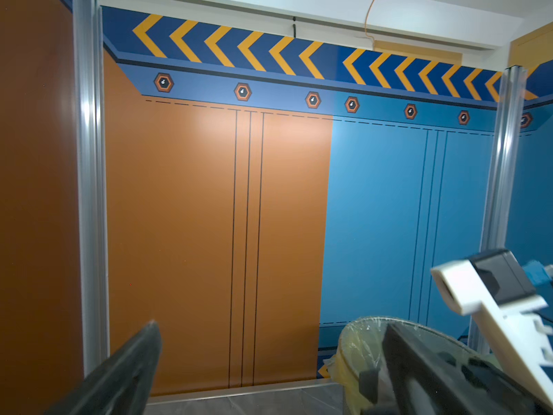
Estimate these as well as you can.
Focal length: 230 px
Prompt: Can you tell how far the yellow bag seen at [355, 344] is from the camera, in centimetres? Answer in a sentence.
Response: The distance from the camera to the yellow bag seen at [355, 344] is 50.8 centimetres.

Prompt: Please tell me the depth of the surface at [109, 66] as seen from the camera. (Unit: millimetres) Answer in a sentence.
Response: The surface at [109, 66] is at a depth of 547 millimetres.

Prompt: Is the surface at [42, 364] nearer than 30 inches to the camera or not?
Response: Yes.

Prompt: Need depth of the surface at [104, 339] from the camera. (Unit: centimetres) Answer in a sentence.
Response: In this image, the depth of the surface at [104, 339] is roughly 61.1 centimetres.

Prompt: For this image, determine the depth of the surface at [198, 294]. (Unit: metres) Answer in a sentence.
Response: The distance between the lens and the surface at [198, 294] is 0.653 metres.

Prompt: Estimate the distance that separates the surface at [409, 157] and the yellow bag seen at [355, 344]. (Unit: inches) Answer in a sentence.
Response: The vector from the surface at [409, 157] to the yellow bag seen at [355, 344] has a length of 21.3 inches.

